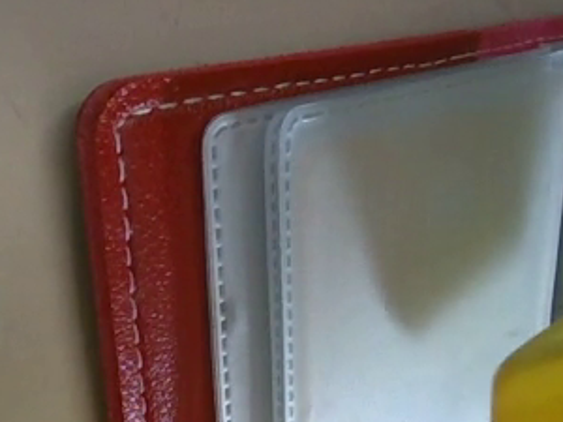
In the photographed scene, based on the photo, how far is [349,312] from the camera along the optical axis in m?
0.092

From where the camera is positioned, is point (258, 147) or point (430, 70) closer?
point (258, 147)

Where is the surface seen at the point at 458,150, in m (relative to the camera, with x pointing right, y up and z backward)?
(0.023, 0.007, -0.103)

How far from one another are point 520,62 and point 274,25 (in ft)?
0.136

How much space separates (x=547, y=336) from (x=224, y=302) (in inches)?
1.83

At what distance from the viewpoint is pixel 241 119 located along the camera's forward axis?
0.078m

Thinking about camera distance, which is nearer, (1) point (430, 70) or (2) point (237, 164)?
(2) point (237, 164)

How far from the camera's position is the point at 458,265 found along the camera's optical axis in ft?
0.351

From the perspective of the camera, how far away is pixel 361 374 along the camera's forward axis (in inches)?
3.77

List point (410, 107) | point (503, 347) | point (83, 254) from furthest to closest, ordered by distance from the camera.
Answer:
1. point (503, 347)
2. point (410, 107)
3. point (83, 254)

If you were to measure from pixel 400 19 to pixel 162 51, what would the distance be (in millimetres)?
36

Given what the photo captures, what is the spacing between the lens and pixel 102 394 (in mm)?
78

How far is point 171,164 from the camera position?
0.243ft

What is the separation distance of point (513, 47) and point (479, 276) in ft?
0.106

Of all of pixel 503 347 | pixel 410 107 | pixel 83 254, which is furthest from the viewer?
pixel 503 347

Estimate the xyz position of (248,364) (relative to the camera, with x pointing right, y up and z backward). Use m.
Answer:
(-0.004, -0.018, -0.084)

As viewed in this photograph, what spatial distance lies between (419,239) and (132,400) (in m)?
0.044

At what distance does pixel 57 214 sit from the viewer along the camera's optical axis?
0.071m

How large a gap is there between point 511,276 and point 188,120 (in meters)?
0.063

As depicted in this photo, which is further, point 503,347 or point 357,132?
point 503,347

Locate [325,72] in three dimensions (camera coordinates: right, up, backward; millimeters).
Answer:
(5, 16, -89)

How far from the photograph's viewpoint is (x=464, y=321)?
0.110 m

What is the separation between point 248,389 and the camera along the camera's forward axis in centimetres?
8.4
